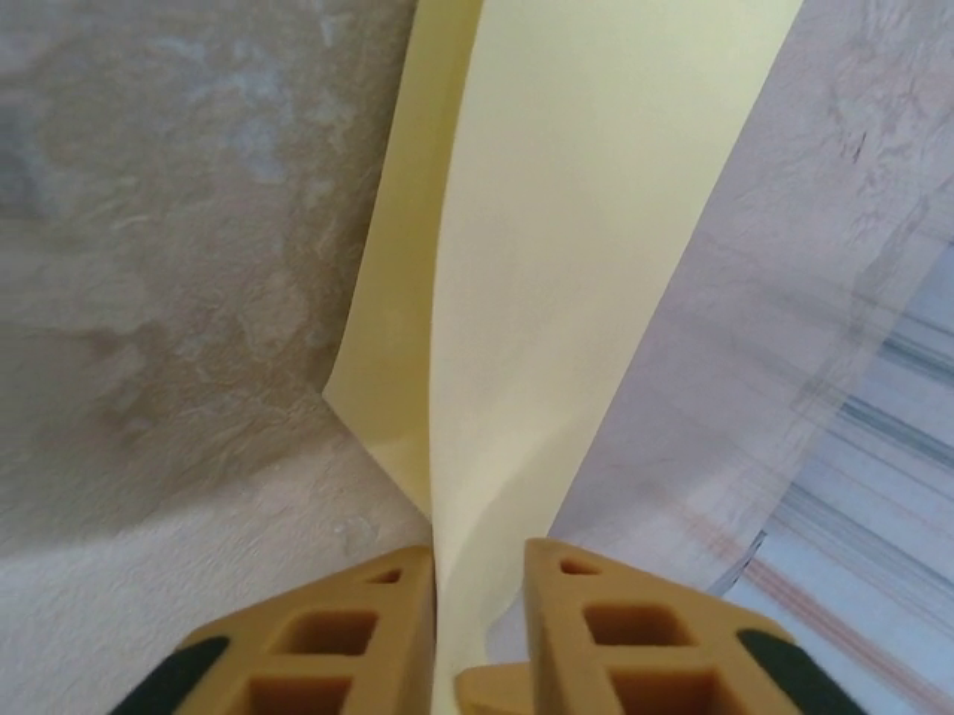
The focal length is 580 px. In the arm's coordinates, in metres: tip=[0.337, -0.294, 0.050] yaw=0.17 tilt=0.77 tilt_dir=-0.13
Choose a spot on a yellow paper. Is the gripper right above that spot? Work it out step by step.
Yellow paper: pixel (517, 267)
Spot straight below the gripper: (398, 490)
Error right in the image ≈ 0.029 m
Error up in the image ≈ 0.035 m
Image right, in the arm's axes = (cos(yaw), sin(yaw)) = (cos(0.17), sin(0.17)) = (0.986, 0.169)
Image up, in the arm's axes = (-sin(yaw), cos(yaw)) = (-0.169, 0.986)
Move = error right × image right + error up × image up = 0.029 × (0.986, 0.169) + 0.035 × (-0.169, 0.986) = (0.023, 0.039) m
New position = tip + move = (0.337, -0.294) + (0.023, 0.039) = (0.360, -0.255) m
Distance to move = √(0.023² + 0.039²) = 0.045 m
Lined up (within 0.02 m)? 0.045 ≥ 0.02, so no
